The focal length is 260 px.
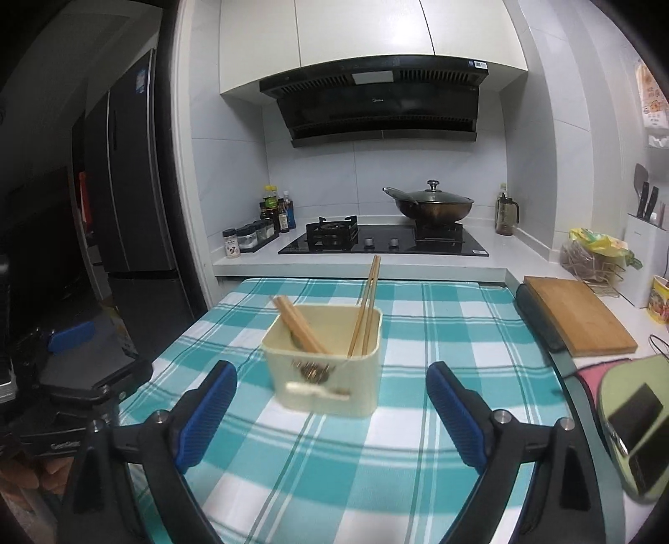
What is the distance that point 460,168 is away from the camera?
1.04m

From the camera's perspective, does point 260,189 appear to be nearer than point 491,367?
No

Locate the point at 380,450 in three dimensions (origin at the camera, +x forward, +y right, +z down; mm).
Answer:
(293, 68, 218)

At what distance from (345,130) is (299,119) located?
8.65 inches

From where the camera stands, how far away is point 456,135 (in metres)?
0.93

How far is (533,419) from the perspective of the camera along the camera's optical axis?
26.5 cm

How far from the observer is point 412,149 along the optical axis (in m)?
1.06

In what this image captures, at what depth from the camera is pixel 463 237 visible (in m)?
0.93

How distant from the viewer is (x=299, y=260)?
2.794 feet

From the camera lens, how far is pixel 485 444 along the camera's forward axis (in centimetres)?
6.4

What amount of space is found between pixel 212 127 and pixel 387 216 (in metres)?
0.93

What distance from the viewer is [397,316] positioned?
1.936 ft

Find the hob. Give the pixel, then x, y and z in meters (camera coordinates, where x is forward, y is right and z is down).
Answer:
[385,243], at (0.937, 0.205, -0.172)

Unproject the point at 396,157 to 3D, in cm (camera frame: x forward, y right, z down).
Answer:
(110.5, 32.0, -64.3)

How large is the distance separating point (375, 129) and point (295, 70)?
0.45m

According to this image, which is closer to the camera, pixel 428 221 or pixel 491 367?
pixel 491 367

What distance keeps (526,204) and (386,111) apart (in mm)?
719

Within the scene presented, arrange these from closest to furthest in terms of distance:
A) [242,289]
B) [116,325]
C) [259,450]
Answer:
[259,450], [242,289], [116,325]
